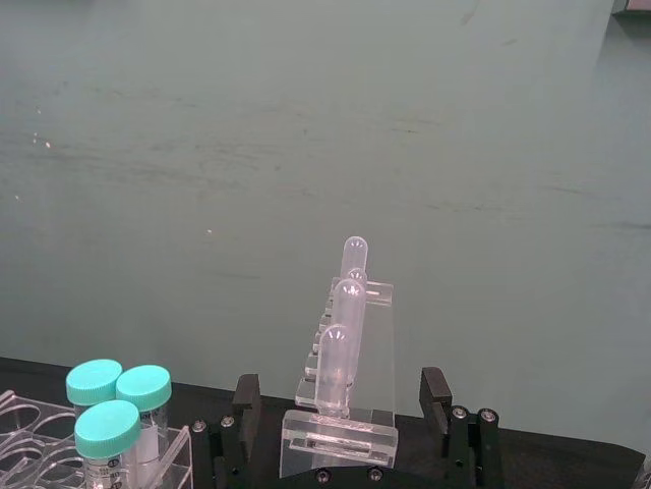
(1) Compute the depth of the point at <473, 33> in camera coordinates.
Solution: 0.620 metres
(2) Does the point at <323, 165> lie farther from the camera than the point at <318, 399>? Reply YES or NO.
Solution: YES
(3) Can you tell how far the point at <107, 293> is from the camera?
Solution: 0.852 metres
